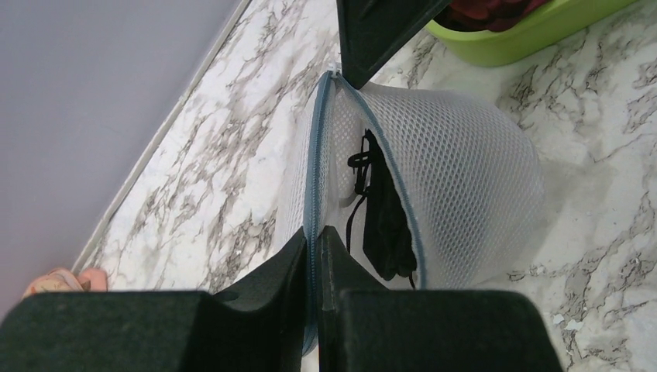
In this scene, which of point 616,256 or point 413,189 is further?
point 616,256

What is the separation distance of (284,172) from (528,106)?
283mm

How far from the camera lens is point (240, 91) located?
539 mm

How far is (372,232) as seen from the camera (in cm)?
19.3

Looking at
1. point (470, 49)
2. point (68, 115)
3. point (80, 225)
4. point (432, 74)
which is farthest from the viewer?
point (80, 225)

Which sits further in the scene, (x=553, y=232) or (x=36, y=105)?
(x=36, y=105)

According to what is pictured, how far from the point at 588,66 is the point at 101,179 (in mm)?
731

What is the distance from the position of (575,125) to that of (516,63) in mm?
87

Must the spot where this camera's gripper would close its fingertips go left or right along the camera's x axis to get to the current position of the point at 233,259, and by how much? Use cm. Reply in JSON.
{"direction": "left", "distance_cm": 12.1}

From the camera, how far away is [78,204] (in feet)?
1.976

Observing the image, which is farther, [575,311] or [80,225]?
[80,225]

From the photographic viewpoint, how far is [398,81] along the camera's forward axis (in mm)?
395

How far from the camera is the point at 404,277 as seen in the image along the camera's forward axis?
0.200 metres

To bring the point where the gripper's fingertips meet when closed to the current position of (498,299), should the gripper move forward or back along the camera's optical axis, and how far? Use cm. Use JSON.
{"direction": "back", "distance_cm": 11.5}

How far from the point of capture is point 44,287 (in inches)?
22.60

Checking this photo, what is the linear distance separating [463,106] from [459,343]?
0.186 m

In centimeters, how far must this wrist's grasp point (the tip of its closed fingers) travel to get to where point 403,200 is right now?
4.9

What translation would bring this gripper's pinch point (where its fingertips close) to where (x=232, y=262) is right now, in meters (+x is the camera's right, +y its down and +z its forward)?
(-0.122, 0.075, 0.288)

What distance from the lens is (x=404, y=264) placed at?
7.63 inches

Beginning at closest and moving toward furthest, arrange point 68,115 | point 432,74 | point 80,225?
point 432,74 → point 68,115 → point 80,225

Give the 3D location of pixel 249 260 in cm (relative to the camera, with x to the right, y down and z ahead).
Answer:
(-10.3, 8.8, 42.5)

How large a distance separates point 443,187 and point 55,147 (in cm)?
62.7

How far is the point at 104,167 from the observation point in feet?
1.985

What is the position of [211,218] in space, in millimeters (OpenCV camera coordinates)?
(-172, 41, 482)

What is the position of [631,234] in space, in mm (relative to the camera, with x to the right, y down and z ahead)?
(228, 33, 252)

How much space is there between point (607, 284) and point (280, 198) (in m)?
0.251

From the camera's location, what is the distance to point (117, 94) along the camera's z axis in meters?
0.566
